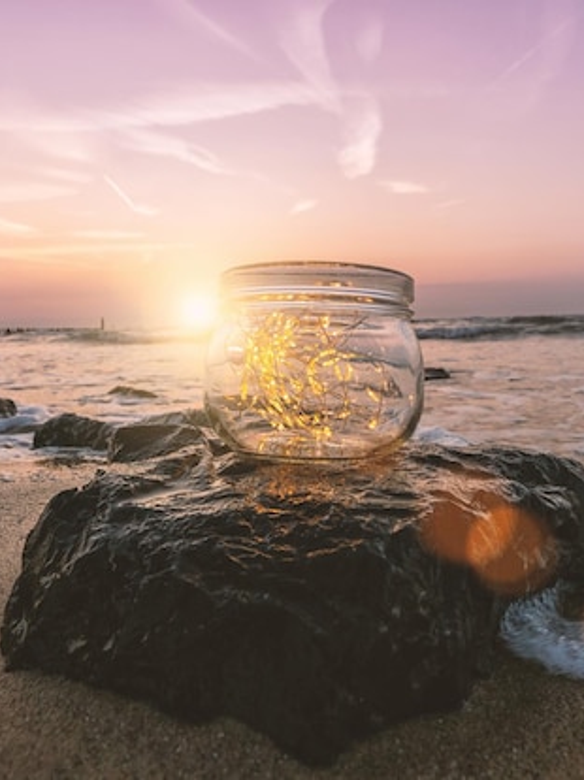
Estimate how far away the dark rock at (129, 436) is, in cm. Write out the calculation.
Edge pixels: (32, 437), (205, 437)
Physical span ~ 22.0 cm
Span in pixels = 205 - 32 = 173 px
Focal length ~ 590 px
Depth = focal length * physical span / span in pixels = 590 * 22.0 / 173 = 75.0 cm
